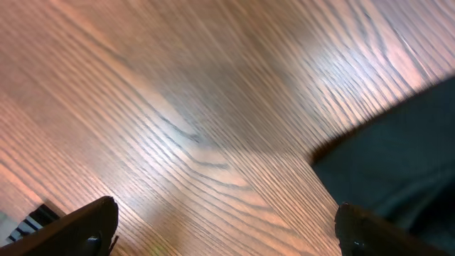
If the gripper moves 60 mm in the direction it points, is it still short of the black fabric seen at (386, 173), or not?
Yes.
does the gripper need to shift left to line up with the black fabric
No.
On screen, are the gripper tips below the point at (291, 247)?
No.
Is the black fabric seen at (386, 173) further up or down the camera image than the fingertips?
Up.
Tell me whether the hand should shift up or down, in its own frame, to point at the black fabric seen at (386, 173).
Down.
